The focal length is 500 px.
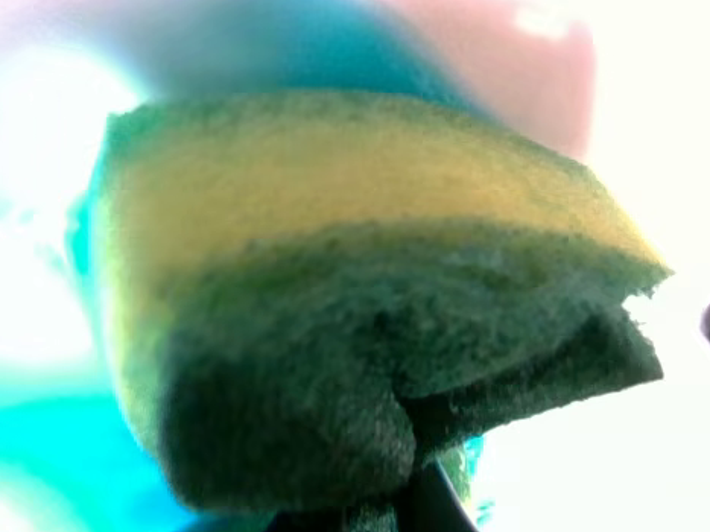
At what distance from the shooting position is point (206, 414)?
0.211ft

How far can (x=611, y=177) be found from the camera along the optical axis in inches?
4.12

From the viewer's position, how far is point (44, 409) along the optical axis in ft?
0.268

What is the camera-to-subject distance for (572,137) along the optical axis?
3.69 inches

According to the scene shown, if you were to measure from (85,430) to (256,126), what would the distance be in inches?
2.34

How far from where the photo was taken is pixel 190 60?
71mm

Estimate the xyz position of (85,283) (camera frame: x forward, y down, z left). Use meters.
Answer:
(0.076, 0.003, 0.041)

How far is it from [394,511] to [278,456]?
0.017 meters

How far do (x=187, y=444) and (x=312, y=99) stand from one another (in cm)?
5.4

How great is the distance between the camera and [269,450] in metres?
0.067

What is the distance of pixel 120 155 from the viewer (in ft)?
0.237

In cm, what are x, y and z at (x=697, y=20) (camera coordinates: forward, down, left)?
(9.3, -4.8, -6.7)

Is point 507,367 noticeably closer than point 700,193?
Yes

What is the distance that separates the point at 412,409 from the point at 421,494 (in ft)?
0.056

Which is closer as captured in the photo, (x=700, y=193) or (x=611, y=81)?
(x=611, y=81)

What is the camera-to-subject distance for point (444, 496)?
6.4 centimetres

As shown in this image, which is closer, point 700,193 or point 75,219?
point 75,219

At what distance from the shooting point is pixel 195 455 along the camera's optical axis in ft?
0.217

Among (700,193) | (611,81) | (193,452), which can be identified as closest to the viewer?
(193,452)

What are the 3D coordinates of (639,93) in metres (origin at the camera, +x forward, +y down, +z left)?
(0.096, -0.034, -0.057)

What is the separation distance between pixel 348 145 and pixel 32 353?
5.8cm

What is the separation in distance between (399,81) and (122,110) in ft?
0.138

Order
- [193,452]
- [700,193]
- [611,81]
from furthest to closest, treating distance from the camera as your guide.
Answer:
[700,193] > [611,81] > [193,452]
